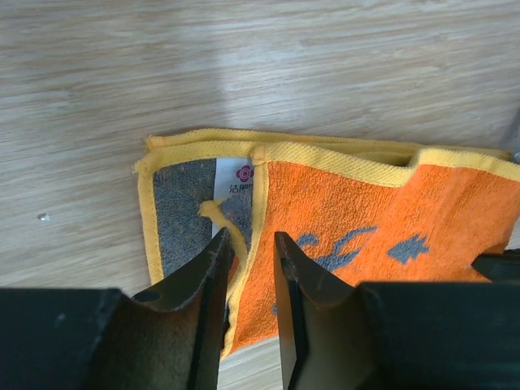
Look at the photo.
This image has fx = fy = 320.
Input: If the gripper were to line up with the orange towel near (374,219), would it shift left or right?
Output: Right
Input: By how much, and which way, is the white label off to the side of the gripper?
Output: 0.4 in left
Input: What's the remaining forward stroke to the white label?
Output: ~1.2 in
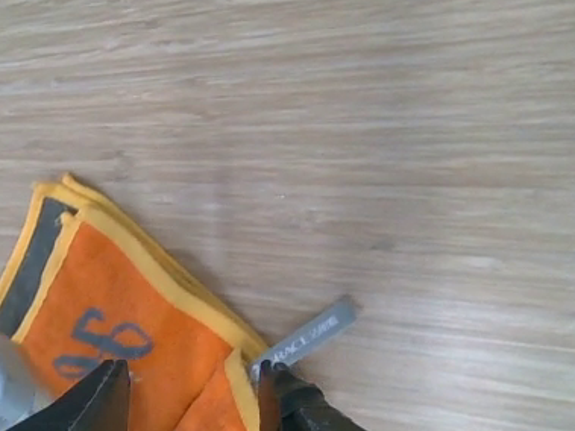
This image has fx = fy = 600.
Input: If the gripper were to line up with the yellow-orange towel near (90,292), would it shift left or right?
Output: Left
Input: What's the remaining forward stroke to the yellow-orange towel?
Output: ~5.0 in
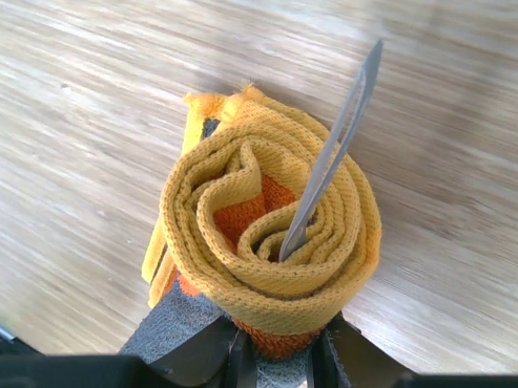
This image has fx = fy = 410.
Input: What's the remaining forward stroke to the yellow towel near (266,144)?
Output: ~0.6 in
